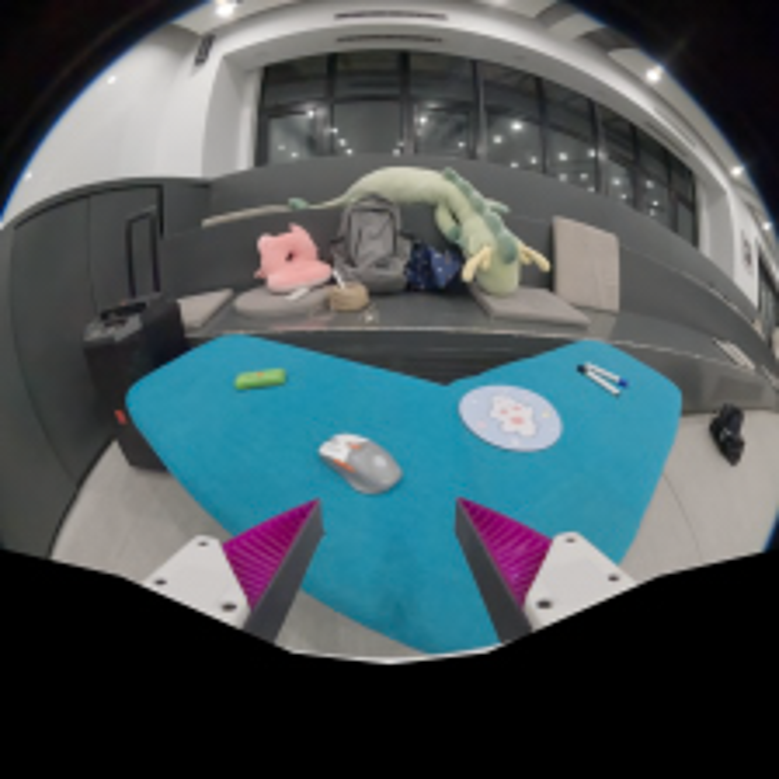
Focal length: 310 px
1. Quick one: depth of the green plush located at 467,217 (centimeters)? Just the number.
111.5
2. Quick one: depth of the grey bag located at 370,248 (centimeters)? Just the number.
116.7
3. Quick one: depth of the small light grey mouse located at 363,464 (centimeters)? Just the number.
39.3
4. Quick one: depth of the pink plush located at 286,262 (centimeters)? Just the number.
122.3
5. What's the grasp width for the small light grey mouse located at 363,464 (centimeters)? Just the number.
5.7
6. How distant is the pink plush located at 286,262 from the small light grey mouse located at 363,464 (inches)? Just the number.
45.0
